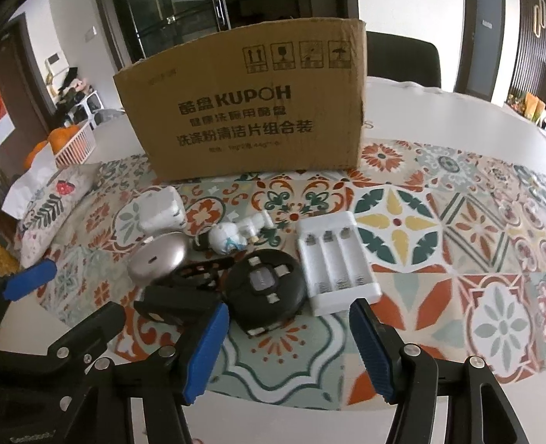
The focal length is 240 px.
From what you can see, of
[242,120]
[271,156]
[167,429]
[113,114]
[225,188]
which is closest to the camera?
[167,429]

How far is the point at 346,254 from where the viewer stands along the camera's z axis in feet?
0.55

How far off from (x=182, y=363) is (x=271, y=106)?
0.631 feet

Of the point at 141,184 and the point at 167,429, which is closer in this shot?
the point at 167,429

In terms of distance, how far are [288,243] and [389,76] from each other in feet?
2.16

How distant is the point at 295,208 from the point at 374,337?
151 mm

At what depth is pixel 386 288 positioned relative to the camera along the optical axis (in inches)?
6.06

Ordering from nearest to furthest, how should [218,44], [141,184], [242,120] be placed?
[218,44], [242,120], [141,184]

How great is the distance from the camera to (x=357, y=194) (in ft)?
0.71

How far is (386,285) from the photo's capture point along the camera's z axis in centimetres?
15.5

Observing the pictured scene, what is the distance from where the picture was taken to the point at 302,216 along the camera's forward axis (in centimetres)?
21.0

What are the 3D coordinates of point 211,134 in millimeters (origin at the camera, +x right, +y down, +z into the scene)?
(-60, -86, 215)

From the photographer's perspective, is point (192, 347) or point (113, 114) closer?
point (192, 347)

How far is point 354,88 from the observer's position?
16.4cm

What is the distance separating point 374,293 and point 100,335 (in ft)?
0.53

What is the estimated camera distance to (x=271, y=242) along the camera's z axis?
0.20 metres

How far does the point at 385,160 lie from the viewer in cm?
24.5

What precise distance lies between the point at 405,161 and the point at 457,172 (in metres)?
0.07

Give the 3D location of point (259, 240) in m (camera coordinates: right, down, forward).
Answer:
(-0.011, 0.016, 0.198)

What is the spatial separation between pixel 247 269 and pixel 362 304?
81mm

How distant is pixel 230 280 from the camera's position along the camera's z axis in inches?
6.05

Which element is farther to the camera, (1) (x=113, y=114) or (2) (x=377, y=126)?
(1) (x=113, y=114)

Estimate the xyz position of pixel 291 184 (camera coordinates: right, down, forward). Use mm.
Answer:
(18, -38, 238)
